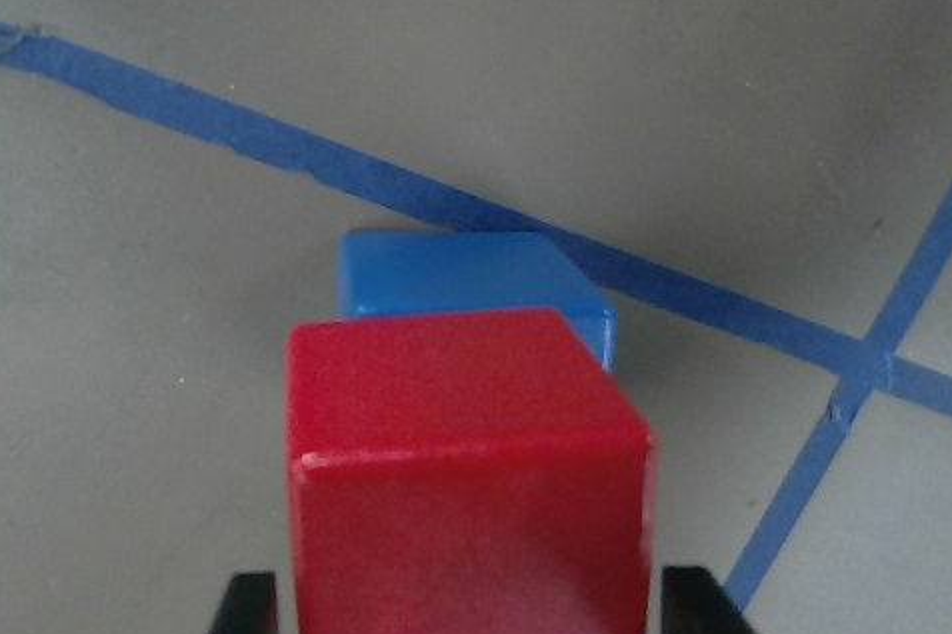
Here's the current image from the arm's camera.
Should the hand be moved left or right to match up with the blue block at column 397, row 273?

left

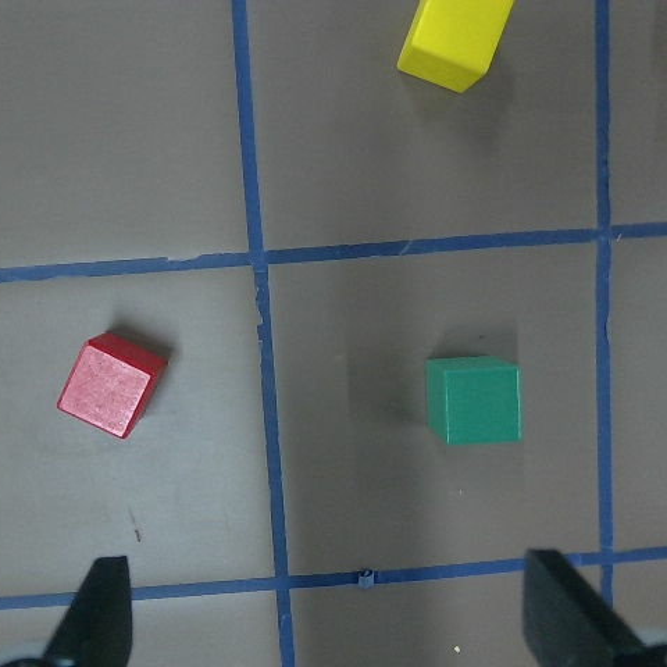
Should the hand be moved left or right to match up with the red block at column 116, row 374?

left

